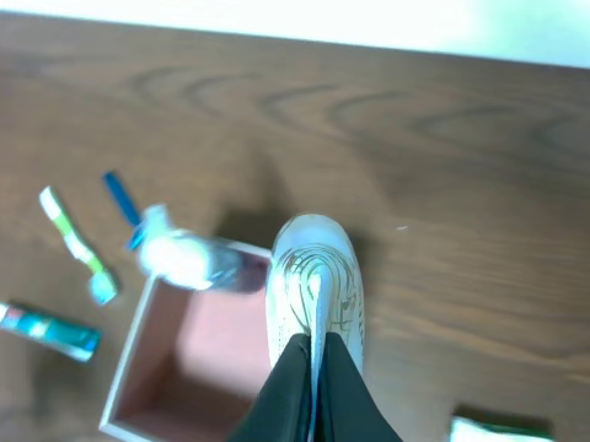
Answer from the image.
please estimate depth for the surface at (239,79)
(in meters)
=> about 0.544 meters
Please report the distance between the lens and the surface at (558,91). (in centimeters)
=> about 44.9 centimeters
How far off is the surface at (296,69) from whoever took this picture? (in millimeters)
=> about 529 millimeters
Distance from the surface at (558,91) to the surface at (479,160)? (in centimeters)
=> about 12.5 centimeters
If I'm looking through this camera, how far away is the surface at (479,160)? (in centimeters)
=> about 44.9 centimeters
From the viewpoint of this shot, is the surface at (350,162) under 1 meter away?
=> yep
